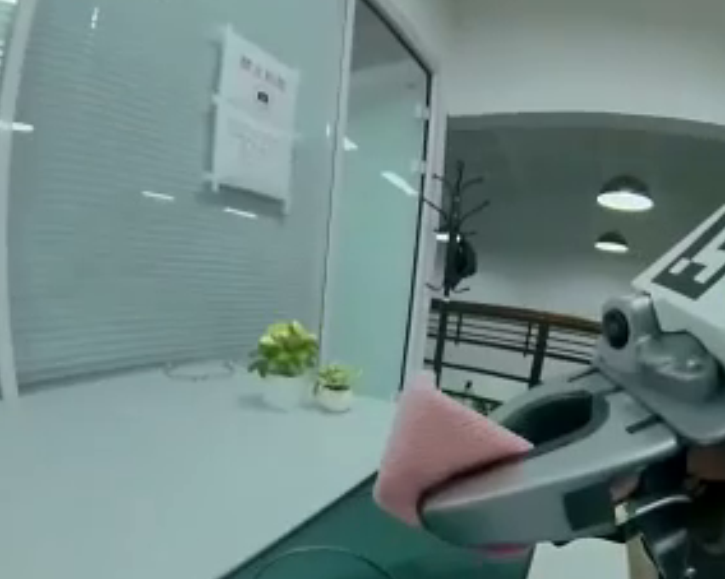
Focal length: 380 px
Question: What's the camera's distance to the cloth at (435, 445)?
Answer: About 5.6 in

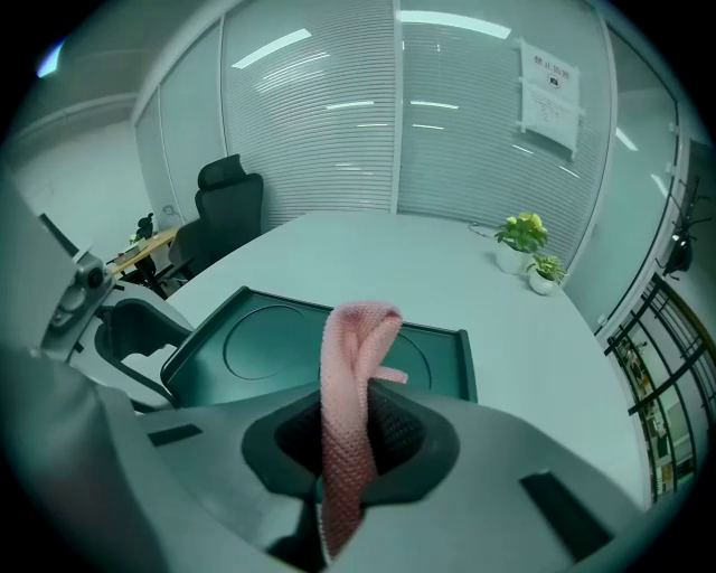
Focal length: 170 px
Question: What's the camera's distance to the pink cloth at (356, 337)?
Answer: About 3.8 in

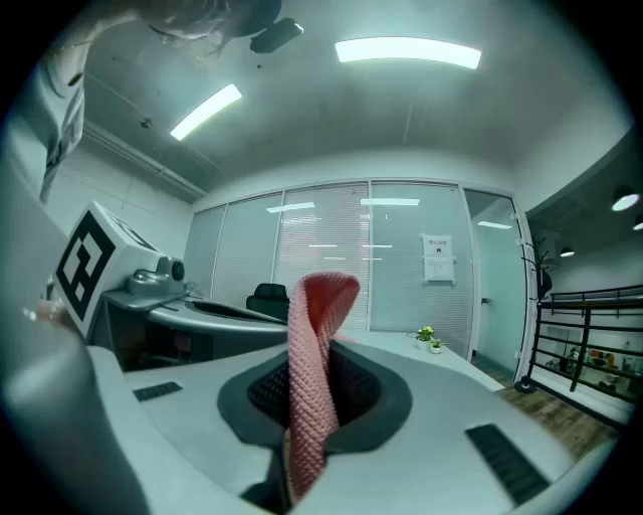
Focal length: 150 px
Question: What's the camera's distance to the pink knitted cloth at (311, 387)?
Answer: About 2.4 in

